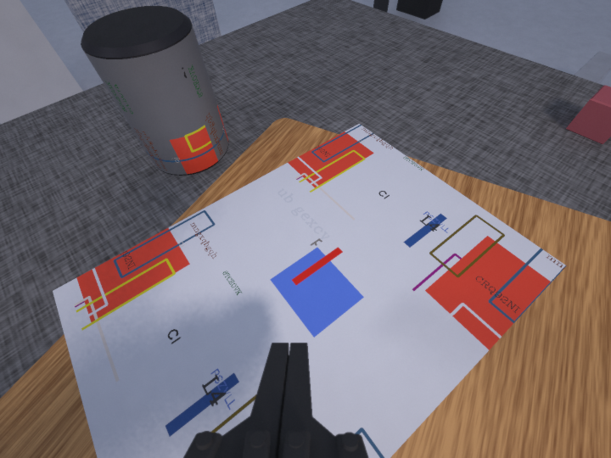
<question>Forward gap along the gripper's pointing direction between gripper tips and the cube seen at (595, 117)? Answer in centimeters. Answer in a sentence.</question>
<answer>The approach depth from the fingertips to the cube seen at (595, 117) is about 17.2 cm.</answer>
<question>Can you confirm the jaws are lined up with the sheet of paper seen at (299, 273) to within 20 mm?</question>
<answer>Yes</answer>
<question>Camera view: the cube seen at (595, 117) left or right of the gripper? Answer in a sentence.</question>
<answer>For alignment with the cube seen at (595, 117), the direction of travel is right.</answer>
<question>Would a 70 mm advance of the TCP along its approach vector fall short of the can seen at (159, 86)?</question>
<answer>Yes</answer>
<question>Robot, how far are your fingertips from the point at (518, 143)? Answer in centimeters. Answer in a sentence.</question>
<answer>The gap from the gripper tips to the point at (518, 143) is around 29.1 cm.</answer>
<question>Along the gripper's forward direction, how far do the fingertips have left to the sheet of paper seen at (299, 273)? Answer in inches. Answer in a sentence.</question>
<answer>Along the gripper's pointing direction, the sheet of paper seen at (299, 273) lies ahead of the fingertips by 3.2 in.</answer>
